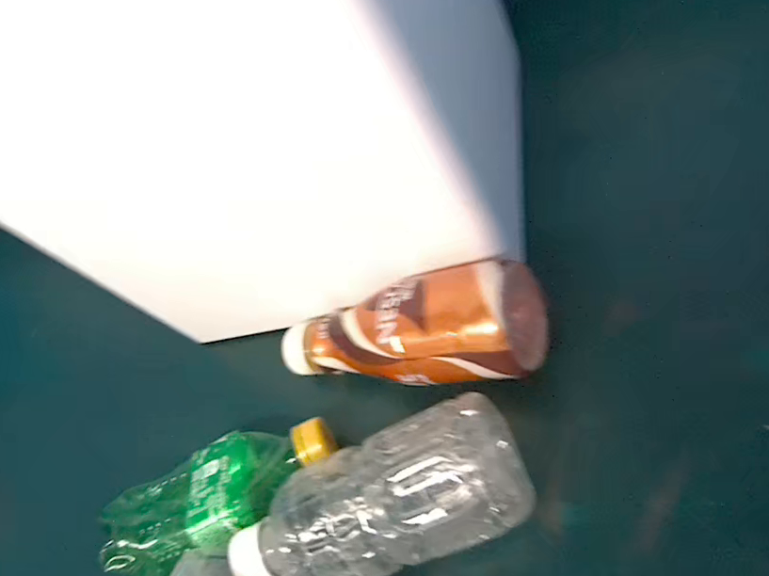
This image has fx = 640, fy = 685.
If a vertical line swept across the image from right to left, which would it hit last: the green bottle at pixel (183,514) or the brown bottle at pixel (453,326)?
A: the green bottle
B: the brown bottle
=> A: the green bottle
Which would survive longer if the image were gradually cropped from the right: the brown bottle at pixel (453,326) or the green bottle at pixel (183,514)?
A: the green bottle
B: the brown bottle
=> A: the green bottle
